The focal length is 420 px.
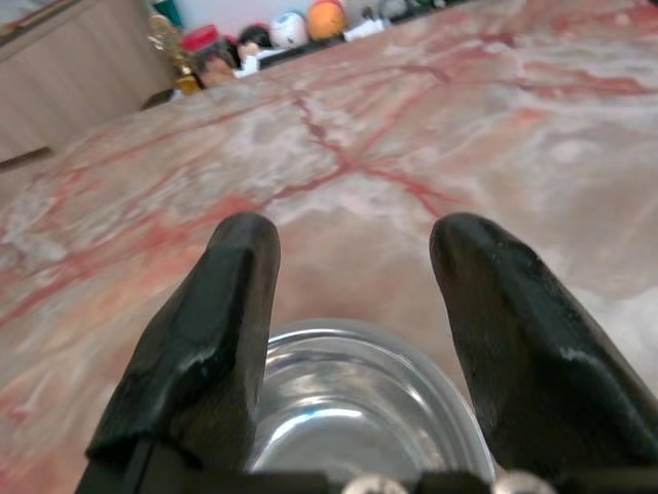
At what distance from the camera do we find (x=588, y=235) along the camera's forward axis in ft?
0.776

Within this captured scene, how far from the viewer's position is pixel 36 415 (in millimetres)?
293

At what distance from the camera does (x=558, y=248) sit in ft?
0.780

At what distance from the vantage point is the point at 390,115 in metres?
0.416

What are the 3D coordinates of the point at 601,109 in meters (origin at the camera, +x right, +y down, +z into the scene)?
(0.206, -0.095, 0.308)

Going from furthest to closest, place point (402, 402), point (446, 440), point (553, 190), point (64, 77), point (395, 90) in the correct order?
point (64, 77) > point (395, 90) > point (553, 190) > point (402, 402) > point (446, 440)

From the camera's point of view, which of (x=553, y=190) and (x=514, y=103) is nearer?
(x=553, y=190)

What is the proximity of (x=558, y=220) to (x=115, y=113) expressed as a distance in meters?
1.019

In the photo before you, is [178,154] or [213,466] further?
[178,154]

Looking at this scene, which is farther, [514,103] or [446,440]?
[514,103]

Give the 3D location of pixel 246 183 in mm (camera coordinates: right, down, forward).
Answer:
(-84, -55, 424)

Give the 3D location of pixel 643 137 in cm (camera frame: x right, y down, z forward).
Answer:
(21.1, -6.6, 27.3)

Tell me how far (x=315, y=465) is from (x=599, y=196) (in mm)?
227

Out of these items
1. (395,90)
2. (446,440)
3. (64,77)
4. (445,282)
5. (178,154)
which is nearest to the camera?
(445,282)

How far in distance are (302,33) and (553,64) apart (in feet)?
2.869

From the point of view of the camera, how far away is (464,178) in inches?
12.15

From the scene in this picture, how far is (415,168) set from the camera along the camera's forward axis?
340mm

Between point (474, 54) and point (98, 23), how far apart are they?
0.936 meters

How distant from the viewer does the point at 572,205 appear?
0.256 metres

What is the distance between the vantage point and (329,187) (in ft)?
1.198

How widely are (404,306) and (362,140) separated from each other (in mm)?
206

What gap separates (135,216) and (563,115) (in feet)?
1.417

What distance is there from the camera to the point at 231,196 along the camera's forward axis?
16.44 inches
